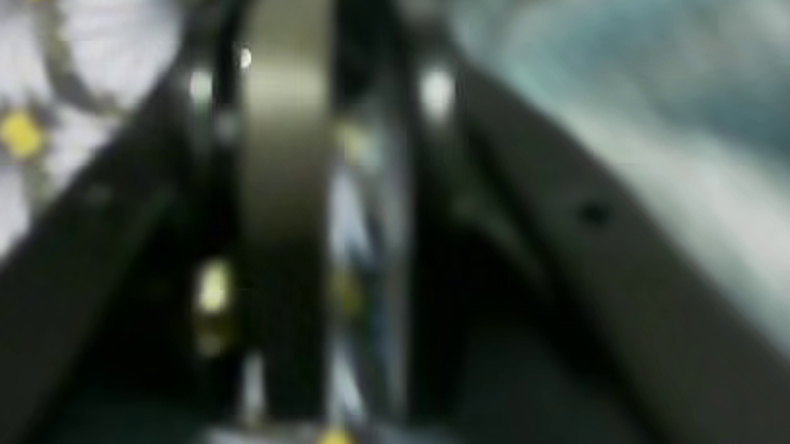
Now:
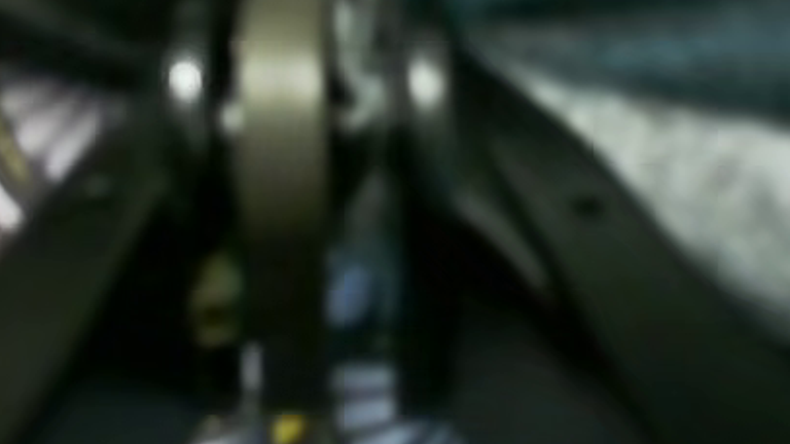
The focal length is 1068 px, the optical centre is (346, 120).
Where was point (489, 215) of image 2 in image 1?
on the gripper
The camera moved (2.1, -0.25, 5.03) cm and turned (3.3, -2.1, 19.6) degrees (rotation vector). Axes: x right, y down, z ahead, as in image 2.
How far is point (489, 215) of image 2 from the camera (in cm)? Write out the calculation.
Same point in image 1: it moves with the camera, so can't triangulate
Depth by eye ≈ 8.2 cm
